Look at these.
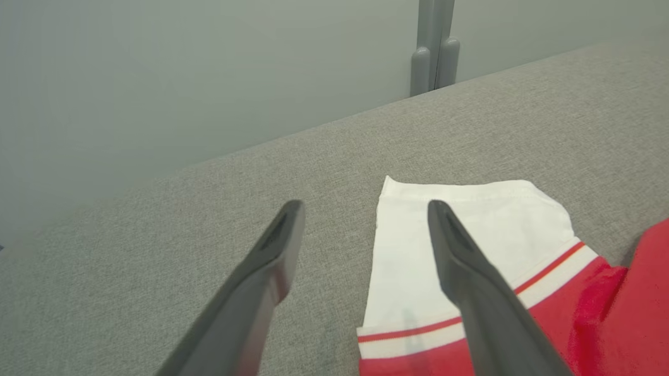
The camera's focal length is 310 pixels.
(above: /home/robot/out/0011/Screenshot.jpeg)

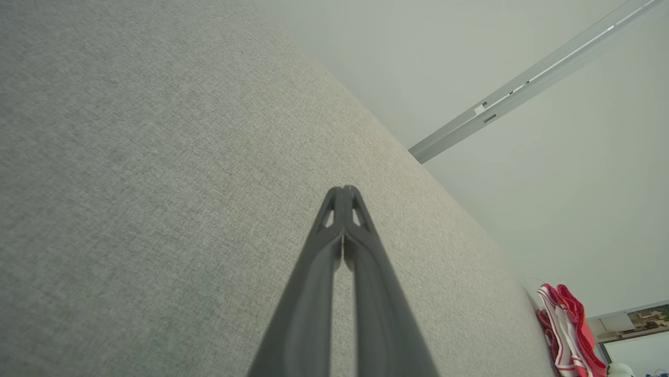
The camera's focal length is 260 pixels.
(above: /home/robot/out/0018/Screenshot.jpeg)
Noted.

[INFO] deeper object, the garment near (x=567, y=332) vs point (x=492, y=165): point (x=492, y=165)
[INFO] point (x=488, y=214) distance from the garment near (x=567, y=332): 20 inches
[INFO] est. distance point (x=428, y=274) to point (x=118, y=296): 10 inches
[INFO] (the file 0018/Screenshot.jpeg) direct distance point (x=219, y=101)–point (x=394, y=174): 9 inches
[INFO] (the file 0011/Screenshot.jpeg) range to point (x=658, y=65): 12 inches
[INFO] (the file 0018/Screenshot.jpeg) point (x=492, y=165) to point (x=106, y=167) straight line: 36 inches
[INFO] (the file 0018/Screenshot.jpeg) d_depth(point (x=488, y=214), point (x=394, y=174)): 22 inches
